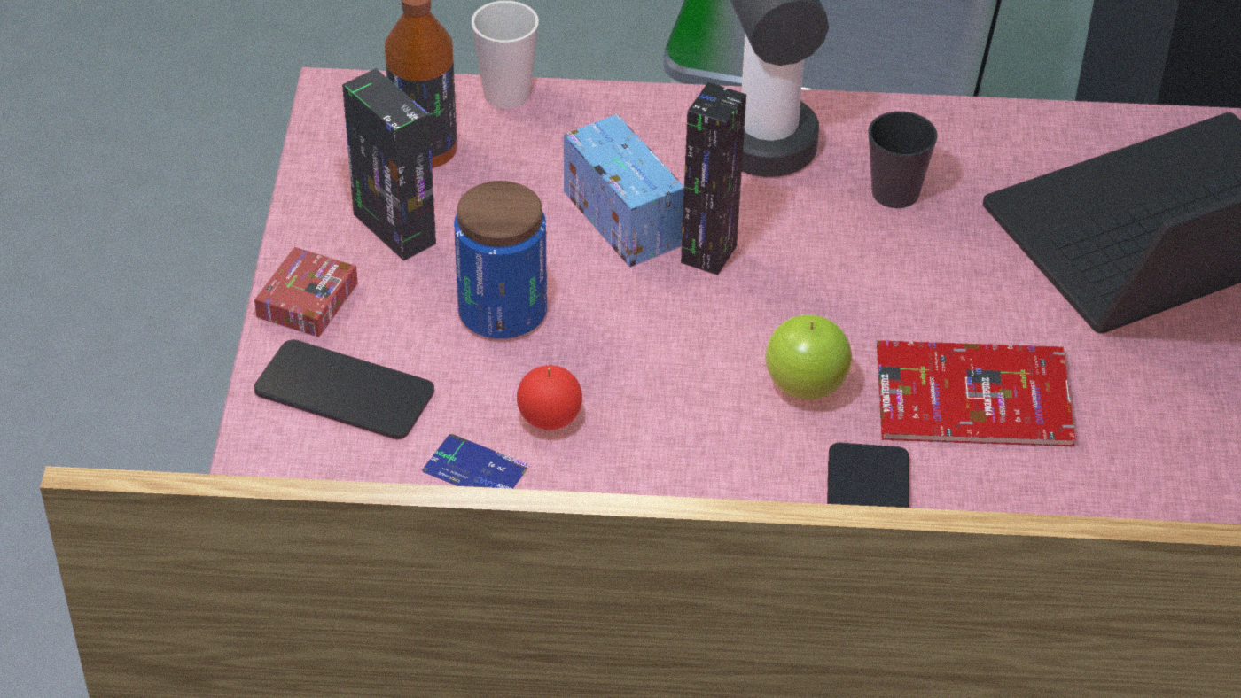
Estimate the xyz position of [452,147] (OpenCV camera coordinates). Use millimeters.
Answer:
(-176, -212, 2573)

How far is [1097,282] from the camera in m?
2.445

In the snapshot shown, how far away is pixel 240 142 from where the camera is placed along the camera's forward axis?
397.6 cm

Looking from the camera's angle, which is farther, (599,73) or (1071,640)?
(599,73)

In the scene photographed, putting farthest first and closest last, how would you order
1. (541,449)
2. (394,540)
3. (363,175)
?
(363,175) > (541,449) > (394,540)

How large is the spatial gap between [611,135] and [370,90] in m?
0.257

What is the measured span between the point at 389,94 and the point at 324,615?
0.737m

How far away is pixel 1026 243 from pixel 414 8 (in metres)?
0.661

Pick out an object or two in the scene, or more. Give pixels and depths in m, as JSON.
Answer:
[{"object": "box", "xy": [623, 190], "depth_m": 2.430}]

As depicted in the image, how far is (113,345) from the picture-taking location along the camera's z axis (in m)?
3.647

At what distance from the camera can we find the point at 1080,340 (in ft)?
7.888

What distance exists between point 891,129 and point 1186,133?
332 mm

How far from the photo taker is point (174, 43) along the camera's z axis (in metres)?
4.152

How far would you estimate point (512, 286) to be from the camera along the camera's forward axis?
7.672 feet

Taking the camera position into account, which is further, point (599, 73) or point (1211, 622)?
point (599, 73)

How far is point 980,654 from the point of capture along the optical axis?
1.787m

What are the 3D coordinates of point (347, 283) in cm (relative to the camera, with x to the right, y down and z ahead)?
(-26.9, -6.5, 242.0)

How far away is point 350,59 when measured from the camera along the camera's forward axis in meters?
4.128
